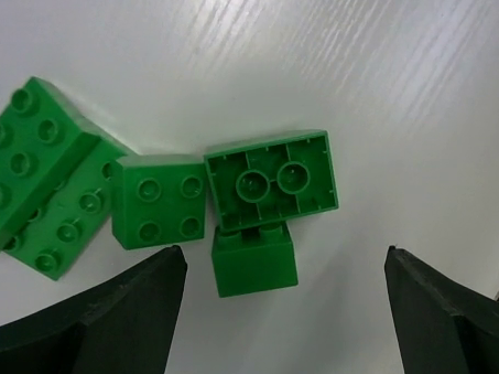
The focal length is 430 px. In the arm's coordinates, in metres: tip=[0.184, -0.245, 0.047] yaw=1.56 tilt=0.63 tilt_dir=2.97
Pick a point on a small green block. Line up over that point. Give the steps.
Small green block: pixel (256, 263)
Spot straight below the gripper: (280, 243)
Offset right in the image ~ -0.009 m
Offset up in the image ~ -0.007 m
Image right, in the arm's axes = (cos(yaw), sin(yaw)) = (cos(1.56), sin(1.56)) = (0.011, 1.000)
Image up, in the arm's axes = (-sin(yaw), cos(yaw)) = (-1.000, 0.011)
Move = offset right * image right + offset up * image up = -0.009 * (0.011, 1.000) + (-0.007) * (-1.000, 0.011) = (0.007, -0.009) m
Target = tip + move = (0.184, -0.245) + (0.007, -0.009) = (0.191, -0.254) m
Distance to move = sqrt(0.007**2 + (-0.009)**2) = 0.011 m
Lined up to begin with (within 0.02 m)? 0.011 < 0.02, so yes
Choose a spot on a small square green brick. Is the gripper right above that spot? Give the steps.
Small square green brick: pixel (159, 201)
Spot straight below the gripper: (280, 243)
Offset right in the image ~ -0.044 m
Offset up in the image ~ 0.018 m
Image right, in the arm's axes = (cos(yaw), sin(yaw)) = (cos(1.56), sin(1.56)) = (0.011, 1.000)
Image up, in the arm's axes = (-sin(yaw), cos(yaw)) = (-1.000, 0.011)
Move = offset right * image right + offset up * image up = -0.044 * (0.011, 1.000) + 0.018 * (-1.000, 0.011) = (-0.018, -0.044) m
Target = tip + move = (0.184, -0.245) + (-0.018, -0.044) = (0.166, -0.289) m
Distance to move = sqrt((-0.018)**2 + (-0.044)**2) = 0.048 m
Lined up (within 0.02 m)? 0.048 >= 0.02, so no
